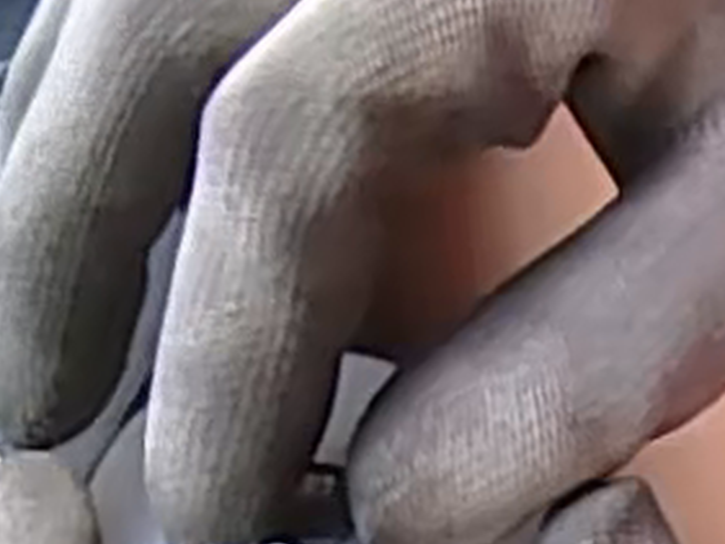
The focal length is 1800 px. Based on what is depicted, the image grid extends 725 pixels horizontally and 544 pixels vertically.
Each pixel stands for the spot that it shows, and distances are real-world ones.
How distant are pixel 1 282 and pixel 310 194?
3.8 cm

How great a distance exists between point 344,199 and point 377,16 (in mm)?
18

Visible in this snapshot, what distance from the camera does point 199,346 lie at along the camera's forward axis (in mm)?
181

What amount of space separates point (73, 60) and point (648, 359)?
67mm

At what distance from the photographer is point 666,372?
0.19 m

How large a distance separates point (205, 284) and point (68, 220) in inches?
0.70

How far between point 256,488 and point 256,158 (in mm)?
34

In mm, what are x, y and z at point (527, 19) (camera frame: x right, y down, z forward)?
(16, -25, 176)

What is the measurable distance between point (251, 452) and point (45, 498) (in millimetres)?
23

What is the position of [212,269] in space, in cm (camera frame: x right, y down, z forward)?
(-1.5, 0.0, 18.0)

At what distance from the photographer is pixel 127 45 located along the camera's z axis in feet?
0.61

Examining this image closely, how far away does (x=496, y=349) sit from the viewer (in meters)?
0.19

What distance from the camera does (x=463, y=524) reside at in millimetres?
186

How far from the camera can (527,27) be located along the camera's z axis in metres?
0.18

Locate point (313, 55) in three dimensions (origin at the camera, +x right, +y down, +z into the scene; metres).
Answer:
(-0.005, -0.021, 0.175)

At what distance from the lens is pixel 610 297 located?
187 mm

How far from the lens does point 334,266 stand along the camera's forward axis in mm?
177

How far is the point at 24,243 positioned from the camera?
18.9 centimetres
